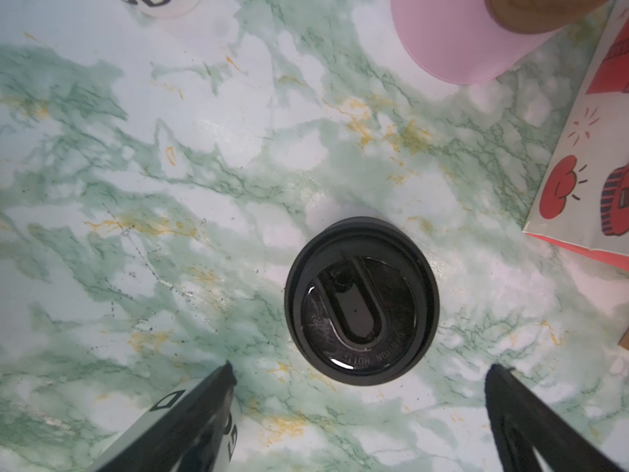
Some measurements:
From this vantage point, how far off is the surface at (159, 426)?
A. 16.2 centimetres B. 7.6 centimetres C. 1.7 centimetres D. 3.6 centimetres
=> B
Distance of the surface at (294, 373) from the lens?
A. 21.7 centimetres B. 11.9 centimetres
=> A
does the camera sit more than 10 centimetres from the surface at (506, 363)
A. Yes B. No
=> A
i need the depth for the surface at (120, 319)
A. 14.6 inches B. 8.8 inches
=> B
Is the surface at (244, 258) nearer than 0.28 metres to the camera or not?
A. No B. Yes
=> B
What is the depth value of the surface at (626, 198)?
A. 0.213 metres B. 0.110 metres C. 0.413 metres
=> B
